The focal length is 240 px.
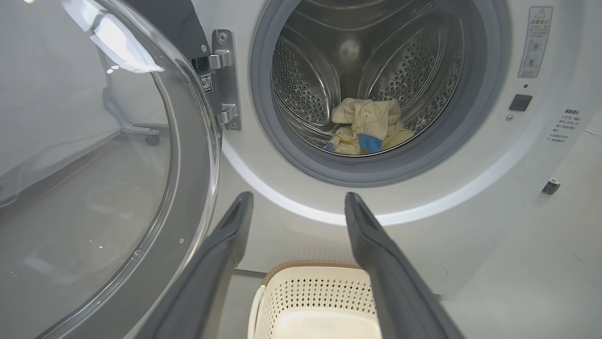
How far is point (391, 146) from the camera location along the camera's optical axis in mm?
487

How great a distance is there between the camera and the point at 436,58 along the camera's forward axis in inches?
22.17

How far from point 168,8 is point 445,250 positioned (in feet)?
1.832

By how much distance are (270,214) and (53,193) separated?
1.054 feet

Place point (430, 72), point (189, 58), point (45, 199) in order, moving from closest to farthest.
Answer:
point (45, 199) → point (189, 58) → point (430, 72)

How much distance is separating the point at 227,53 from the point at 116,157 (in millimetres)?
185

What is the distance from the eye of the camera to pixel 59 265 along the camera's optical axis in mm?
181

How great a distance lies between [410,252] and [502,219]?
0.546ft

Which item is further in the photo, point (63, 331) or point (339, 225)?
point (339, 225)

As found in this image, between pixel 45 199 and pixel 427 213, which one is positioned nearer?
pixel 45 199

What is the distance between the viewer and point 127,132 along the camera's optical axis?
0.638 ft

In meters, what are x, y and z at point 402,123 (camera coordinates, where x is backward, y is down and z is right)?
(-0.514, -0.098, 0.217)

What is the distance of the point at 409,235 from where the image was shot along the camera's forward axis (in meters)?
0.446

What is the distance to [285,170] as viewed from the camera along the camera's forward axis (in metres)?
0.411

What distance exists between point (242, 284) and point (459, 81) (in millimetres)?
609

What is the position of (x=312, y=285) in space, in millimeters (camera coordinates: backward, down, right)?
(-507, 244, 25)

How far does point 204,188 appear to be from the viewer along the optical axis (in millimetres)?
229

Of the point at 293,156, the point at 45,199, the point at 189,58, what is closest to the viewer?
the point at 45,199

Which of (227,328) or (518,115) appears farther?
(227,328)

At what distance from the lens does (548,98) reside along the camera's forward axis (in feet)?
0.947

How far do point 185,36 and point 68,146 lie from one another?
14.9 cm

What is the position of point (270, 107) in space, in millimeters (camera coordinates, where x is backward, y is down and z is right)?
(-345, -89, -44)

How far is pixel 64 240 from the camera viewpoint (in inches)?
6.99
